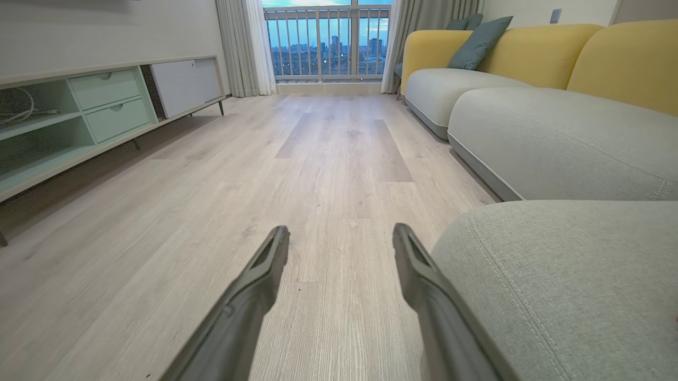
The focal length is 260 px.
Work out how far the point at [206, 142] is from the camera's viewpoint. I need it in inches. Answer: 72.5 inches
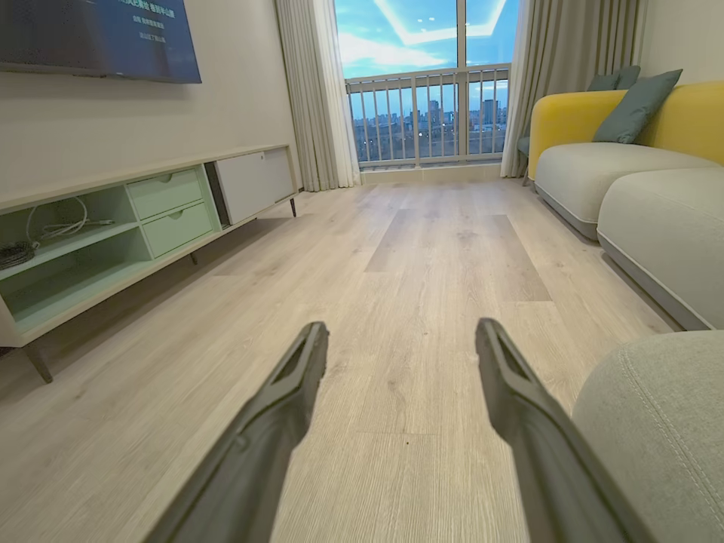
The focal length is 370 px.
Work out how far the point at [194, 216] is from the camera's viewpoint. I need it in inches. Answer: 70.7 inches
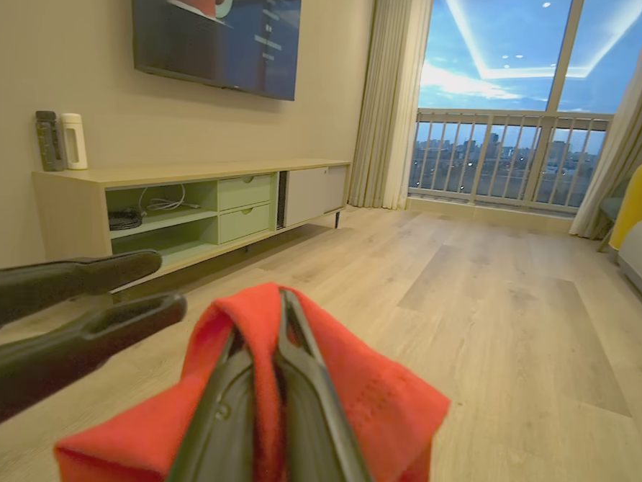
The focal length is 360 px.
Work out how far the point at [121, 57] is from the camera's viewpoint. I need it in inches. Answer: 53.2 inches
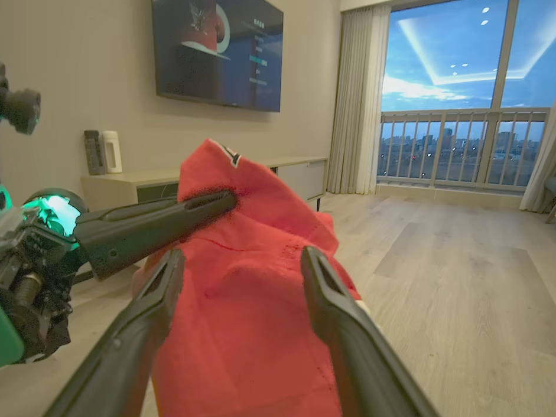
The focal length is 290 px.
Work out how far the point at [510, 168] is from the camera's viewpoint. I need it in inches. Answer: 140.3 inches
